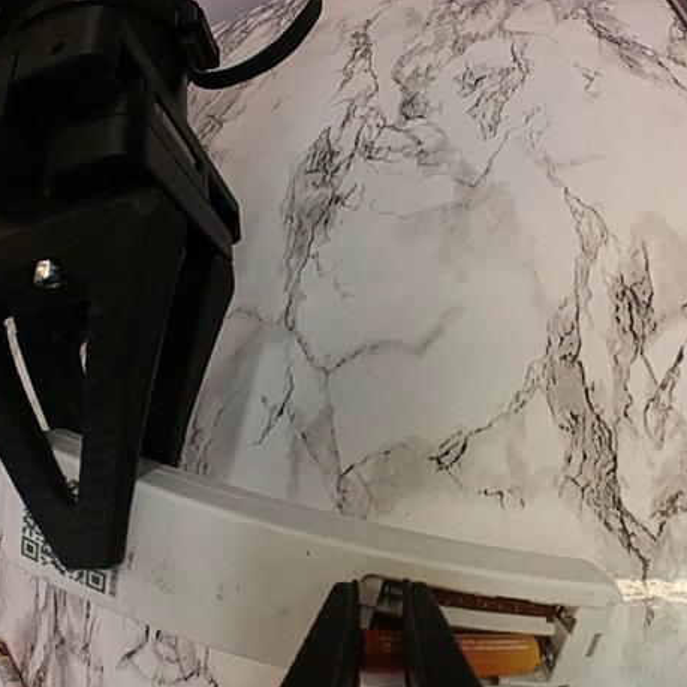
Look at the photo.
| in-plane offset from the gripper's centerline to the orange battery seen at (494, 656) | 2.5 cm to the right, 1.7 cm down |
